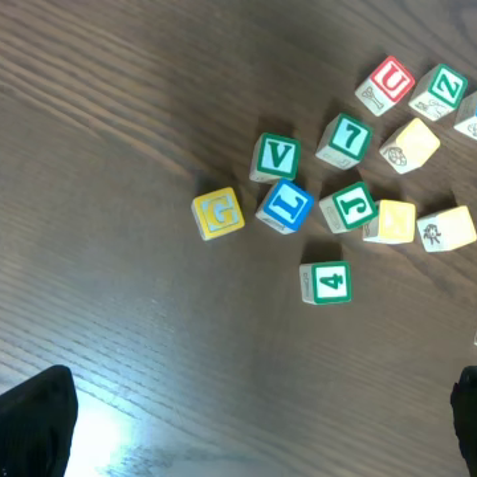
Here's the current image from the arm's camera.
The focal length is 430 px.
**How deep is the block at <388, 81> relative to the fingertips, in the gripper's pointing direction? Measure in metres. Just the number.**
0.294

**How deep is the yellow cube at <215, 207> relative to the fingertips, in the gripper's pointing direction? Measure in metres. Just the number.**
0.215

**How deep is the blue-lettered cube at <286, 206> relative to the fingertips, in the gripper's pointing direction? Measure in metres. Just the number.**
0.226

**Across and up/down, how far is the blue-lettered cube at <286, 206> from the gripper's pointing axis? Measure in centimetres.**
1.9 right, 4.6 down

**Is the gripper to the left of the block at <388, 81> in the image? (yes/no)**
Yes

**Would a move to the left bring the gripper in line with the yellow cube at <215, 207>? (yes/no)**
Yes

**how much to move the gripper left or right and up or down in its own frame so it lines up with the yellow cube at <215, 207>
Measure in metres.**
0.033 left, 0.043 down

